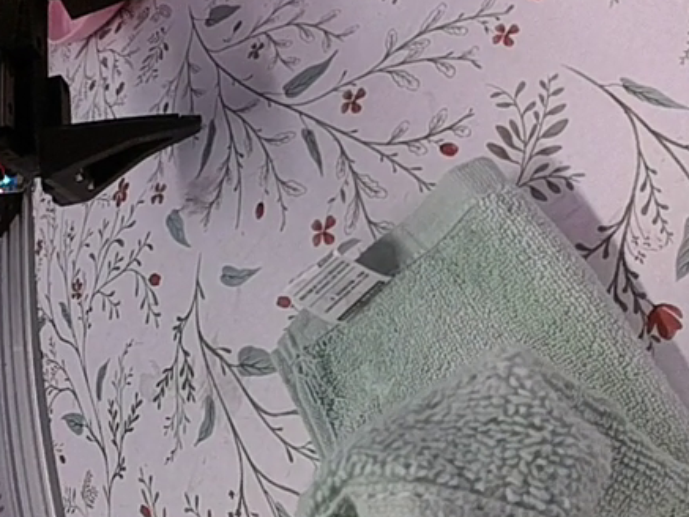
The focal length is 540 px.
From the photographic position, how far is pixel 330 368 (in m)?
0.205

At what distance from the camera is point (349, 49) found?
9.82 inches

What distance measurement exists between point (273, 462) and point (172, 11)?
0.324 metres

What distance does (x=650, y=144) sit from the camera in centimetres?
16.3

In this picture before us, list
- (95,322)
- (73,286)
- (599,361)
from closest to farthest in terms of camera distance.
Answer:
(599,361) < (95,322) < (73,286)

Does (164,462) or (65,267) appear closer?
(164,462)

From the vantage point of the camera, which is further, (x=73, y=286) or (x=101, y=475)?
(x=73, y=286)

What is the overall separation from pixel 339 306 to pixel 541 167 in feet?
0.295

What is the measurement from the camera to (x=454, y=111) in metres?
0.209

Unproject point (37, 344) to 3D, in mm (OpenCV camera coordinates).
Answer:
(-241, 66, 371)

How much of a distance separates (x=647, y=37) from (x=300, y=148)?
16.2 cm

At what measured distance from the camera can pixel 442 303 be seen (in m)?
0.180

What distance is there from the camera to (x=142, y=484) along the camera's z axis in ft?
0.873

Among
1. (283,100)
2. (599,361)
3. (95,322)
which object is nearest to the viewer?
(599,361)

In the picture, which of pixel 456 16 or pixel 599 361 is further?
pixel 456 16

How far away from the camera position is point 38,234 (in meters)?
0.408

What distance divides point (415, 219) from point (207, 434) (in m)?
0.148

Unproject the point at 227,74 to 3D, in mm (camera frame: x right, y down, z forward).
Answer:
(-68, -109, 300)

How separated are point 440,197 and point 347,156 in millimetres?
69

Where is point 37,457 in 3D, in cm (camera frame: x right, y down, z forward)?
(-23.2, 14.9, 34.1)

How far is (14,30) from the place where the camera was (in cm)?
17.1

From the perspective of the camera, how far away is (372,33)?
24.4 cm

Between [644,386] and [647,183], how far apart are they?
0.069 metres
